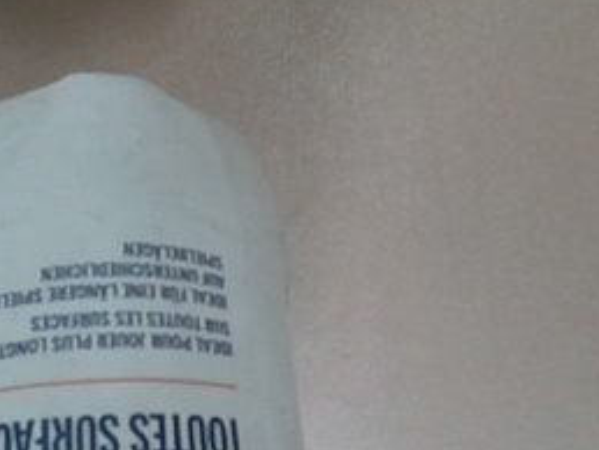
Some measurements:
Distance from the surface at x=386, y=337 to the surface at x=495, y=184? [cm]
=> 7.4
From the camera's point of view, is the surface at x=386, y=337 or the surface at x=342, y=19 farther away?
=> surface at x=386, y=337
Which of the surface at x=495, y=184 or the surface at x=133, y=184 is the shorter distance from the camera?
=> surface at x=133, y=184
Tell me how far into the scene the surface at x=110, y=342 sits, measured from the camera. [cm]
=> 12.6
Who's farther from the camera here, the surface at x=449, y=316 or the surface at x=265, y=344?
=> surface at x=449, y=316
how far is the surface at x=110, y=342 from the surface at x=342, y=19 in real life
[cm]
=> 13.0
